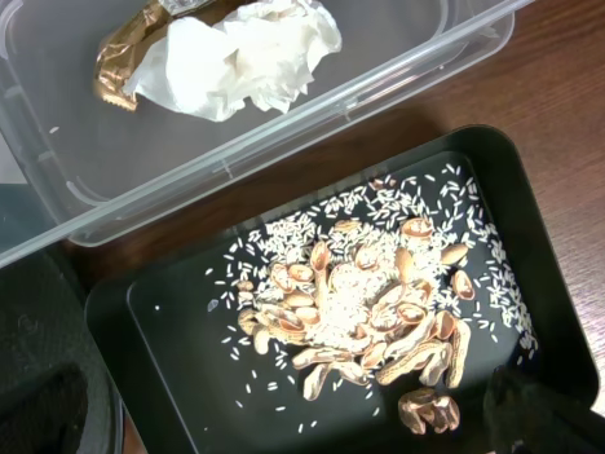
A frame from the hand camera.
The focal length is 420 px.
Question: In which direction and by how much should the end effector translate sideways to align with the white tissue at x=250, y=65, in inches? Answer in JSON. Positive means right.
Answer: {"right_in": -0.7}

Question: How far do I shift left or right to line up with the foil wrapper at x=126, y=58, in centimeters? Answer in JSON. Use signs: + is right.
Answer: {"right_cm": -9.3}

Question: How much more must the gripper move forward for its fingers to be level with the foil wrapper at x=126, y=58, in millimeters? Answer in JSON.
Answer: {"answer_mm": 190}

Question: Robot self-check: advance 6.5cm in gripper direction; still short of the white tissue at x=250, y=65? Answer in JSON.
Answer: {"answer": true}

